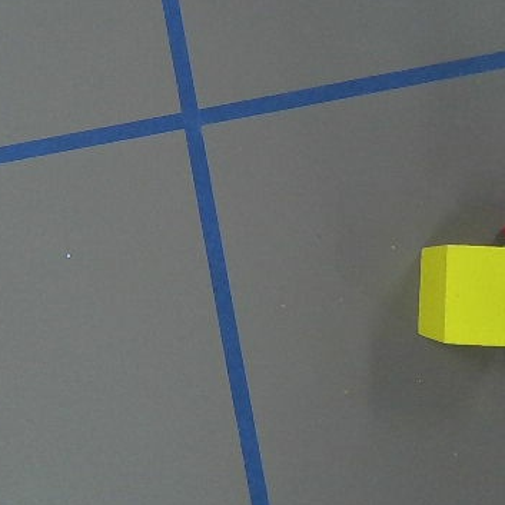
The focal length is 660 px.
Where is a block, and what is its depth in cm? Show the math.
Pixel: (482, 292)
Endpoints: (480, 345), (485, 247)
Apparent size = √((485 - 480)² + (345 - 247)²) = 98 px
Actual size ≈ 4.9 cm
Distance = focal length · actual size / apparent size = 660 · 4.9 / 98 = 33.0 cm
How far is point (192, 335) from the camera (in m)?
0.387
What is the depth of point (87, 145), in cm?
39.6
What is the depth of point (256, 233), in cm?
38.8
